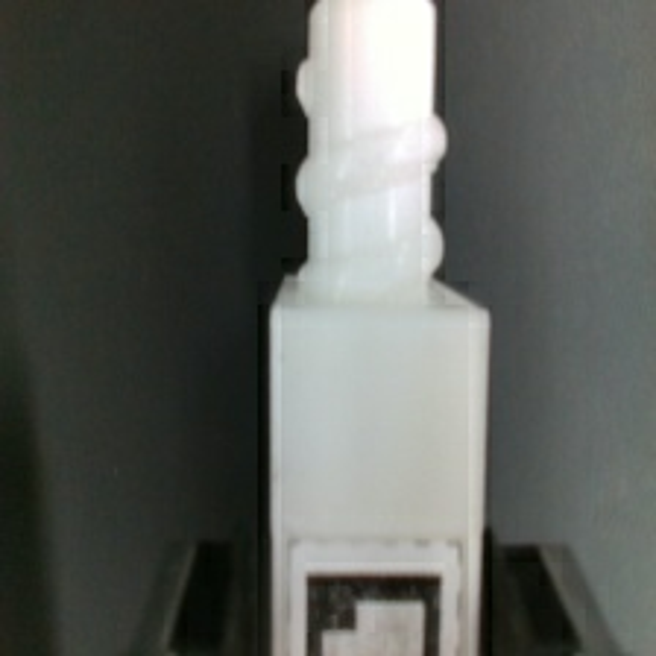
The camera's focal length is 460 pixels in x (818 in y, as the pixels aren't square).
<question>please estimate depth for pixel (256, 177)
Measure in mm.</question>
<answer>101 mm</answer>
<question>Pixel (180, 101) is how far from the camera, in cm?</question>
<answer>10.0 cm</answer>
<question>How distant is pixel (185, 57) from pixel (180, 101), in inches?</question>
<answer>0.2 in</answer>
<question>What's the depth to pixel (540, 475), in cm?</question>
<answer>10.7 cm</answer>
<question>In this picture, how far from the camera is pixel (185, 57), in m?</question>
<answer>0.099 m</answer>
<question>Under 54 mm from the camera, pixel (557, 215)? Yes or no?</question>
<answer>No</answer>
